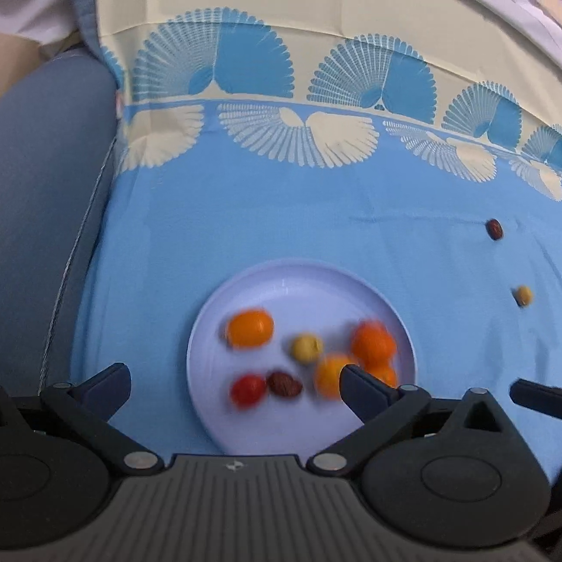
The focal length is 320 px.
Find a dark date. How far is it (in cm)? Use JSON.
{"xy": [284, 384], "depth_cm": 24.4}
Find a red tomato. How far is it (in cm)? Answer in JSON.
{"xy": [247, 390], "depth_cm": 23.4}
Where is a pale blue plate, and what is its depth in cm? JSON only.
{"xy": [290, 276], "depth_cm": 30.5}
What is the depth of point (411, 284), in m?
0.324
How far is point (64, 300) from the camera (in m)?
0.269
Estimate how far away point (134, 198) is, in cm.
38.7
